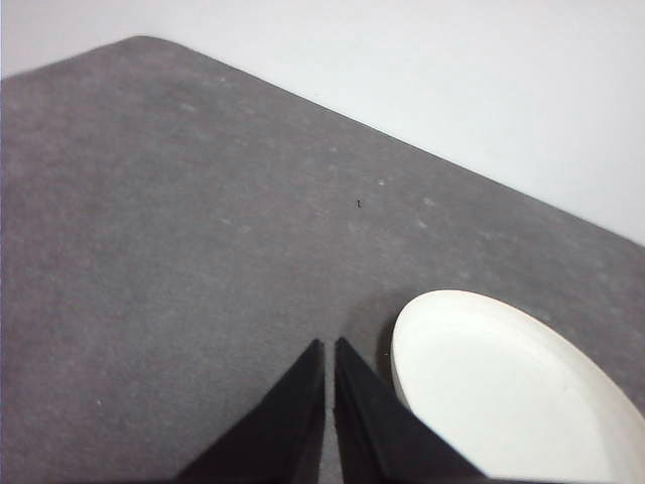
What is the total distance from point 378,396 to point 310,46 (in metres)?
0.643

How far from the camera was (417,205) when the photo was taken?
1.784ft

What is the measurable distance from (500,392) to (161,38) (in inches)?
24.59

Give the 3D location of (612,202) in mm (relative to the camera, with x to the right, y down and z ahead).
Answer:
(459, -66, 750)

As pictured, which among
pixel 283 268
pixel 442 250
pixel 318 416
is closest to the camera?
pixel 318 416

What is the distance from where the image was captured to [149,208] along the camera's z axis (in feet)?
1.104

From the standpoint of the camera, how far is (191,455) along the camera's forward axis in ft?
0.681

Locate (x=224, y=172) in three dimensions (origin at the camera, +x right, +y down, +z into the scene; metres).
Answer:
(-0.097, -0.064, 0.421)

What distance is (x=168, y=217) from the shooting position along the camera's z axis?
1.104ft

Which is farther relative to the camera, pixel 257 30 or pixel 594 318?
pixel 257 30

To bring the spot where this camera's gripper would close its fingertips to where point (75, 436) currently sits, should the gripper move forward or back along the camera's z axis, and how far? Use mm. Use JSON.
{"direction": "forward", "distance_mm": 71}

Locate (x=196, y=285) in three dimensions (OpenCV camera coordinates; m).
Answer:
(-0.086, 0.028, 0.292)

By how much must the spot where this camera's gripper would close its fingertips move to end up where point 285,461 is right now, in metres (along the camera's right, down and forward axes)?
(-0.008, 0.005, -0.051)

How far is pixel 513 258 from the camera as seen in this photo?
528 mm

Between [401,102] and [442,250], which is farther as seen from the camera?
[401,102]

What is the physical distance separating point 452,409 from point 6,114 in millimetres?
396

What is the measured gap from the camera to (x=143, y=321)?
255 mm

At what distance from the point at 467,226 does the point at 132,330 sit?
41.1cm

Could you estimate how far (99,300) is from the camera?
0.254 m

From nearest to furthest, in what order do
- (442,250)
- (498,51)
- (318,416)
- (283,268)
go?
(318,416) → (283,268) → (442,250) → (498,51)

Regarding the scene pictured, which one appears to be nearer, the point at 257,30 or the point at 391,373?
the point at 391,373

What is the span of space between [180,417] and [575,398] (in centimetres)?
29.7

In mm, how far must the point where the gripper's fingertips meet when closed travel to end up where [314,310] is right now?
198

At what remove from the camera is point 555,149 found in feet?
2.328

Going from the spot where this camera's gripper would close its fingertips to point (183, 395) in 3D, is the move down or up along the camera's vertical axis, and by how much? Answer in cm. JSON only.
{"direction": "down", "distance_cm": 4.7}

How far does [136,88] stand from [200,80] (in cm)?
11.1

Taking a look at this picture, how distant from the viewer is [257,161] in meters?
0.465
